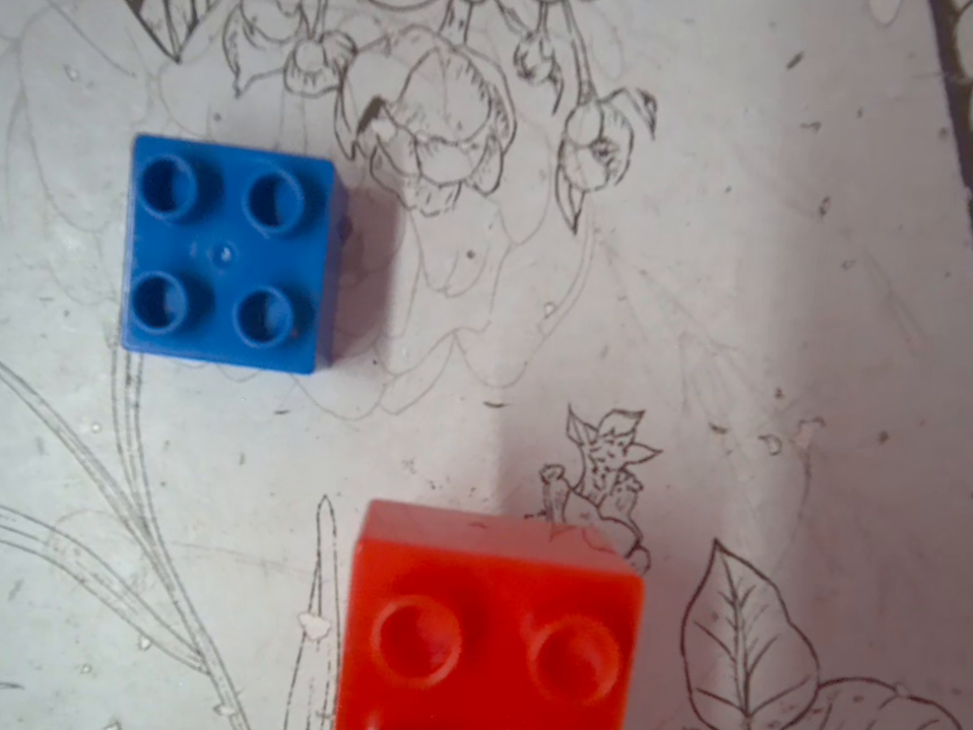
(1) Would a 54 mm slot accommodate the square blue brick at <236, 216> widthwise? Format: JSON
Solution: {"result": true}
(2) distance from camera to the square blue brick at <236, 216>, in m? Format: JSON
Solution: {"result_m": 0.103}
